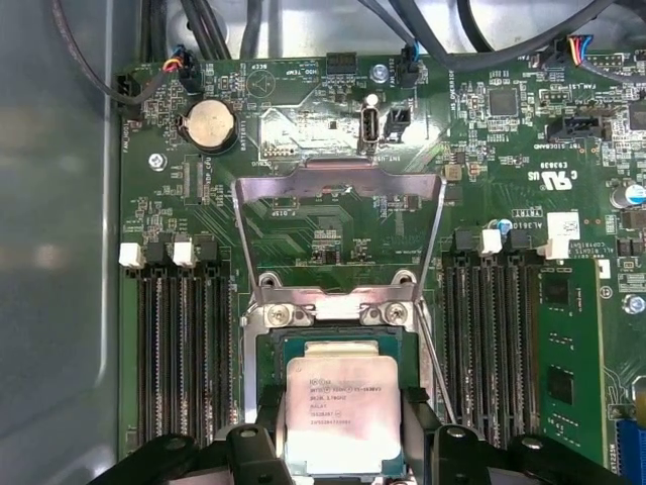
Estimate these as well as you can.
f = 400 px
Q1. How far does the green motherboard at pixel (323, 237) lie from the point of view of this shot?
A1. 16.6 cm

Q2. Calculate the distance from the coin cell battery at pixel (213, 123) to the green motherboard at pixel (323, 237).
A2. 6.5 cm

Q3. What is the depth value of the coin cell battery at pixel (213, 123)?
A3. 16.4 cm

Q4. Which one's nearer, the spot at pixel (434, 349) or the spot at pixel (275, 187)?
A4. the spot at pixel (275, 187)

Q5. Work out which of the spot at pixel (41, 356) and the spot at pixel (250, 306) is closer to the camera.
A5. the spot at pixel (41, 356)

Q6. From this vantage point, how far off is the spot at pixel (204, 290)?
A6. 16.3 cm

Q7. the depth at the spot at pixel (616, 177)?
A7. 16.5 cm

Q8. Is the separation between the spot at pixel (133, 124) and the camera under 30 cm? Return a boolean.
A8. true

